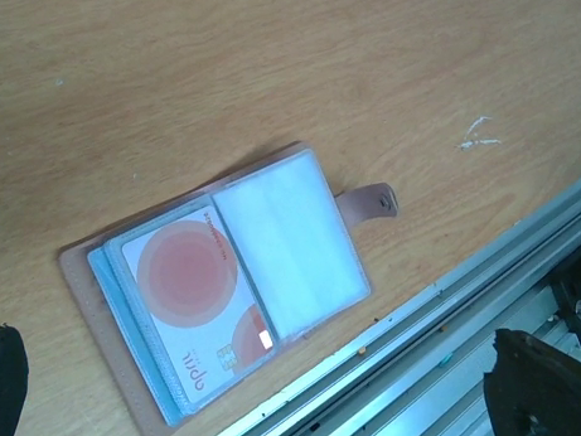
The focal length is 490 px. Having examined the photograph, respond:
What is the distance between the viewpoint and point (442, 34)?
0.380m

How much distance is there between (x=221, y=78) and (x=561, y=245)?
0.314 m

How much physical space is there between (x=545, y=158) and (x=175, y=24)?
0.326 metres

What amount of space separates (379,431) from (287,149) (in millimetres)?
181

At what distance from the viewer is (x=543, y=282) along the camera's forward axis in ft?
1.346

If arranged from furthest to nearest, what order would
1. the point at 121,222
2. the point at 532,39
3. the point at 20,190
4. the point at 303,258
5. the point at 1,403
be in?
the point at 532,39, the point at 303,258, the point at 121,222, the point at 20,190, the point at 1,403

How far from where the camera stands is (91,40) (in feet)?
0.811

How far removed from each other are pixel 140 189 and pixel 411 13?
0.246m

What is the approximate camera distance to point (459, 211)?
1.214ft

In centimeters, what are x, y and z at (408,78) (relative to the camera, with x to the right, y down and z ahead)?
(8.5, -10.1, 35.8)

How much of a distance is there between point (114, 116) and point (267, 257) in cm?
11.3

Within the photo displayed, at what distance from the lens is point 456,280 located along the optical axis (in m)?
0.368

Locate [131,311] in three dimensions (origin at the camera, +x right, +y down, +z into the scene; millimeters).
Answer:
(-77, 45, 237)

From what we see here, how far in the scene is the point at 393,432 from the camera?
0.320m

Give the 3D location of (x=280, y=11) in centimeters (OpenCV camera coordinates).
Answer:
(-0.6, -13.2, 30.8)

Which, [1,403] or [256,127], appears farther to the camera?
[256,127]

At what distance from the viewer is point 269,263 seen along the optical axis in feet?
0.909

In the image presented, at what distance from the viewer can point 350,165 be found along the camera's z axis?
324mm

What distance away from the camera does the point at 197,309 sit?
25.0 centimetres

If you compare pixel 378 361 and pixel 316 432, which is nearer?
pixel 316 432

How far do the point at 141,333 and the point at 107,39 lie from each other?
0.154 m

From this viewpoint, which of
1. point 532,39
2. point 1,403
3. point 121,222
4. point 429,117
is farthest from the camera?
point 532,39

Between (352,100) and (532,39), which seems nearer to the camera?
(352,100)
